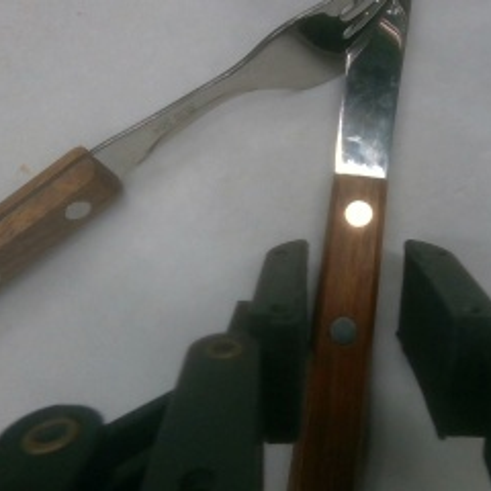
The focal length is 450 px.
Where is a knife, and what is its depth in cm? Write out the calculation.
Position in the image: (328, 449)
Endpoints: (325, 242), (380, 249)
Apparent span = √((380 - 325)² + (249 - 242)²) = 55 px
Real span ≈ 1.1 cm
Depth = focal length · real span / apparent span = 450 · 1.1 / 55 = 9.0 cm
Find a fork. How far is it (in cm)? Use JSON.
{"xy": [295, 60], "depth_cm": 11.4}
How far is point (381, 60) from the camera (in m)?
0.113
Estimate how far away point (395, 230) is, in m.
0.113
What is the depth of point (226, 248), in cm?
11.3
